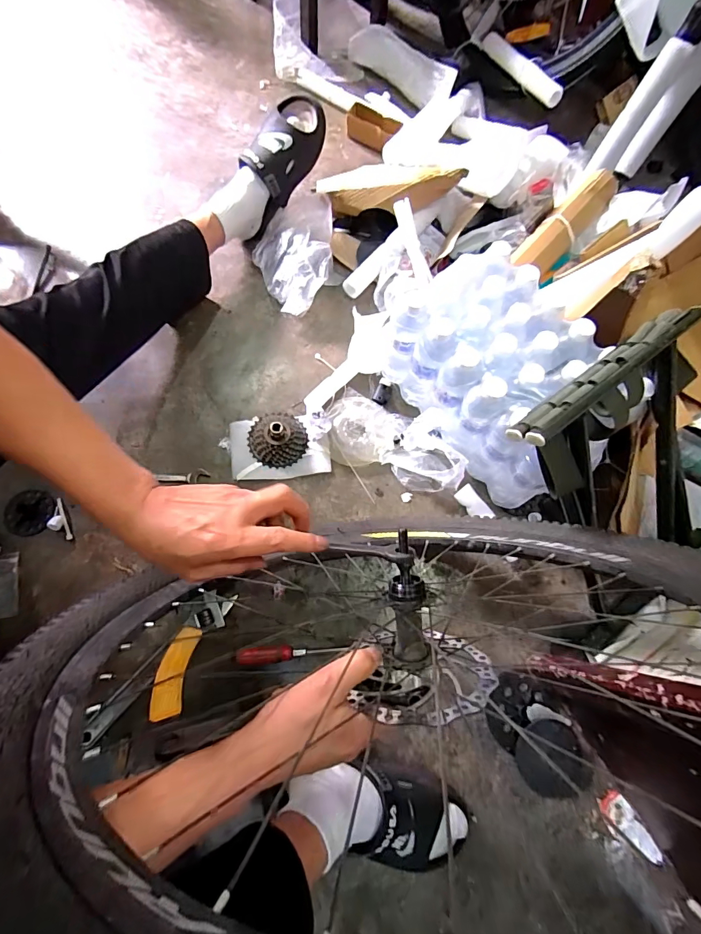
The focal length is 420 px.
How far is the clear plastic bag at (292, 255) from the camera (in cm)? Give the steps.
Edge pixels: (297, 194), (297, 316)
True size ≈ 25.0 cm
Size in pixels = 316 - 194 = 122 px
Depth = focal length · true size / size in pixels = 420 · 25.0 / 122 = 86.1 cm
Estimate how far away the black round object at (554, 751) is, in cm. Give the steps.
Edge pixels: (552, 719), (552, 799)
True size ≈ 12.2 cm
Size in pixels = 799 - 719 = 80 px
Depth = focal length · true size / size in pixels = 420 · 12.2 / 80 = 64.0 cm
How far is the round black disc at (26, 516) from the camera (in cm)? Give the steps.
Edge pixels: (3, 513), (54, 513)
True size ≈ 8.3 cm
Size in pixels = 54 - 3 = 51 px
Depth = focal length · true size / size in pixels = 420 · 8.3 / 51 = 68.4 cm
